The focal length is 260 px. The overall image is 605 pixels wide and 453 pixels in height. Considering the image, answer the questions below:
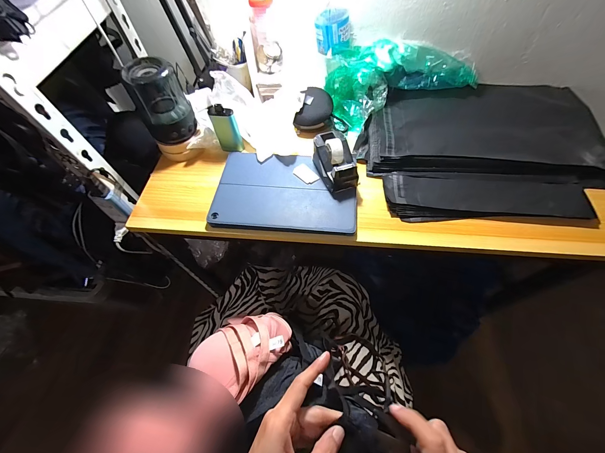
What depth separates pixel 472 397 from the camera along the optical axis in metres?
0.859

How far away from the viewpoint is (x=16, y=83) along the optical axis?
0.993ft

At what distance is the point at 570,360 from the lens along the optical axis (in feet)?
2.763

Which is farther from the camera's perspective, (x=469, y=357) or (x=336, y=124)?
(x=469, y=357)

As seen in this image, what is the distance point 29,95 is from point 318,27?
438mm

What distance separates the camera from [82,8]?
0.377 metres

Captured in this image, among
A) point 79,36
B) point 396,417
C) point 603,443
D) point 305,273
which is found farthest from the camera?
point 603,443

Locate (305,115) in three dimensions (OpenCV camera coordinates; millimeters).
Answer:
(6, -216, 496)

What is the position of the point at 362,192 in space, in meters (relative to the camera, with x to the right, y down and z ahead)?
(0.104, -0.058, 0.441)

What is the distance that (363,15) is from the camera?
0.474 m

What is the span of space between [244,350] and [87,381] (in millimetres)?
1002

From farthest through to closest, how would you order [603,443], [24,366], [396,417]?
1. [24,366]
2. [603,443]
3. [396,417]

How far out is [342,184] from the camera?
1.388 ft

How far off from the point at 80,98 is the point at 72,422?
1.034 meters

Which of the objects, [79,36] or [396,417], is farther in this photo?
[79,36]

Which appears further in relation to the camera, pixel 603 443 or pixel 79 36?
pixel 603 443

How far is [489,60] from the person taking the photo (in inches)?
20.35

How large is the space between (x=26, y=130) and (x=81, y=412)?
3.390 feet

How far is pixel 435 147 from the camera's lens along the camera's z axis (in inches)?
18.55

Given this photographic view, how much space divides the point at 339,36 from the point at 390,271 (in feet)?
1.955

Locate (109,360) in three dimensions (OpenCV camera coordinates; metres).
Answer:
(-0.729, 0.505, 0.964)

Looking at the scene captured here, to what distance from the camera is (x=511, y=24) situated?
1.511ft

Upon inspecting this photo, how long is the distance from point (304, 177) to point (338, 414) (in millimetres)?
336
